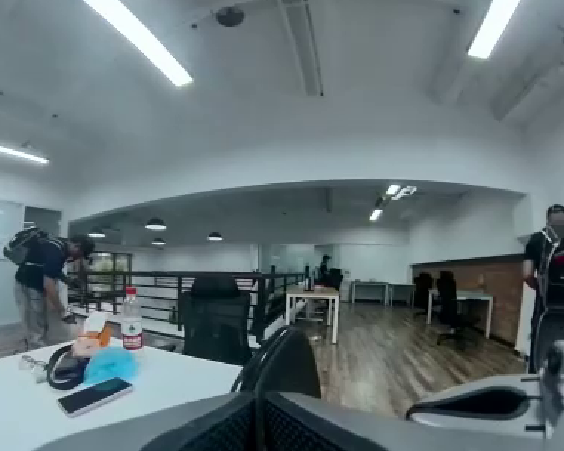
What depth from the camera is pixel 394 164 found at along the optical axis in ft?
8.898

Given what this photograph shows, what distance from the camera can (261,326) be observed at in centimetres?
271.9

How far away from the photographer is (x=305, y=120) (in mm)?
3052

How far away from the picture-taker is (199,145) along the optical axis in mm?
3352

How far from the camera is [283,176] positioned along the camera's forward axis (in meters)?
2.981

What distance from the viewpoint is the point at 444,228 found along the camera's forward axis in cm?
496.4

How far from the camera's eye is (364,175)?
276.5 centimetres

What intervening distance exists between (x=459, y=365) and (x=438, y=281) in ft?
5.163

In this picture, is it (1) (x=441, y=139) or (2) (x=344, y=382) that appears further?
(1) (x=441, y=139)

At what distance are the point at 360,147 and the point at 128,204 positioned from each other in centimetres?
377.6

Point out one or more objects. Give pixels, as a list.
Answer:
- backpack (557, 271)

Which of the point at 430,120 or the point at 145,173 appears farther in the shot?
the point at 145,173

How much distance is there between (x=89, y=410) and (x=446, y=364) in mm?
3245

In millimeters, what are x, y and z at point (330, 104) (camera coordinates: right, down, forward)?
(666, -1666, 3009)

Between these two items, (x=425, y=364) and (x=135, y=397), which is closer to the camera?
(x=135, y=397)

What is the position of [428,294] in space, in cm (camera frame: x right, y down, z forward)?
(335.1, 140.3, 445.9)

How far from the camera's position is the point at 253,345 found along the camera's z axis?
2.543 metres

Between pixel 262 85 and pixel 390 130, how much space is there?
1.764 m
